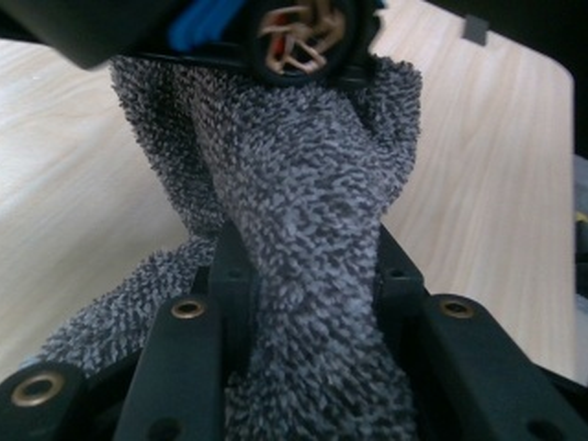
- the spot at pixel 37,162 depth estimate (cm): 16.0
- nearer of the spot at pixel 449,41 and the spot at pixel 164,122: spot at pixel 164,122
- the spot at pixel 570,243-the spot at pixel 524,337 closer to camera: spot at pixel 524,337
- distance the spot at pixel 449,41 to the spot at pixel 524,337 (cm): 25.3
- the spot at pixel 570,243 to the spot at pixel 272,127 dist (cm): 21.1
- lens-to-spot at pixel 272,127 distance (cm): 8.1
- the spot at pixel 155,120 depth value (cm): 9.8
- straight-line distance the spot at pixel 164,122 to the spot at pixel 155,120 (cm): 0.2
